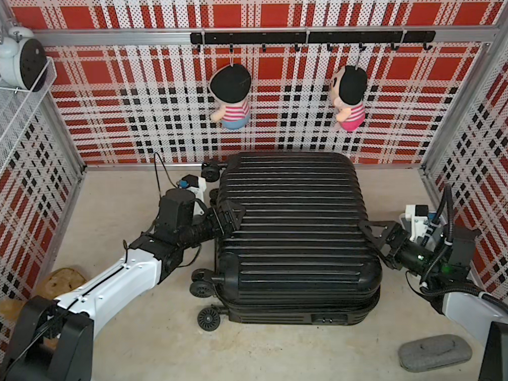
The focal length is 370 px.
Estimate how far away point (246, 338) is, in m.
0.876
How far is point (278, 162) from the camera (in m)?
0.943
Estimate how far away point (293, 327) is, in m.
0.890
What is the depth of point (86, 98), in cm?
107.6
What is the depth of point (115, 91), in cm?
106.2
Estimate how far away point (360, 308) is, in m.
0.804
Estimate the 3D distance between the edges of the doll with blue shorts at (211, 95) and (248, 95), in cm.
9.8
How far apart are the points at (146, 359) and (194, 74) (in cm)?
74.3
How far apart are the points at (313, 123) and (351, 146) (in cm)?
17.2
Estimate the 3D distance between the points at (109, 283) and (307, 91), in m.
0.803
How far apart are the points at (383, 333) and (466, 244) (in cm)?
32.3
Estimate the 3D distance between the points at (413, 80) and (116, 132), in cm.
91.0
